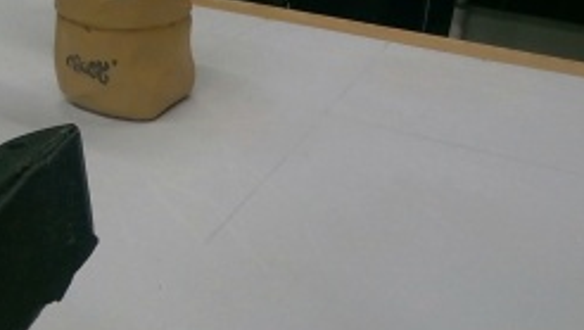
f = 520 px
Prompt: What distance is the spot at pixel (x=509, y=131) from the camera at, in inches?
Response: Approximately 12.3 inches.

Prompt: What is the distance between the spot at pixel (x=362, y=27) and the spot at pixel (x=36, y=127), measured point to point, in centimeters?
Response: About 33.0 centimeters apart.

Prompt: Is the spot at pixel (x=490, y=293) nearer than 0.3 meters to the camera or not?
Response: Yes.

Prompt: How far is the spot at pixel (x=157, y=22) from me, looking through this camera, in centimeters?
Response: 28.3 centimeters, roughly.

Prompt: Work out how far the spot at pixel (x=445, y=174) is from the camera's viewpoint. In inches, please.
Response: Close to 10.8 inches.

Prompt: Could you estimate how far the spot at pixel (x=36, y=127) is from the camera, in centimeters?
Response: Its depth is about 30.2 centimeters.

